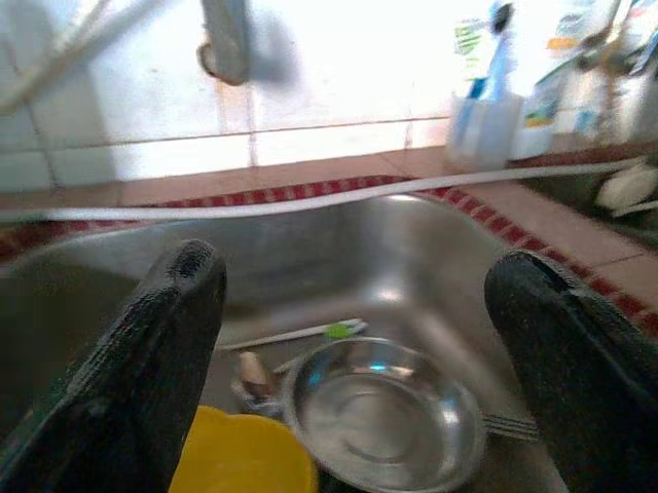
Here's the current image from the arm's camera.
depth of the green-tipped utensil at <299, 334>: 43 centimetres.
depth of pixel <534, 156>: 49 centimetres.
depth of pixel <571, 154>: 52 centimetres.
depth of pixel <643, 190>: 55 centimetres.
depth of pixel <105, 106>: 37 centimetres.
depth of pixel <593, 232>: 35 centimetres.
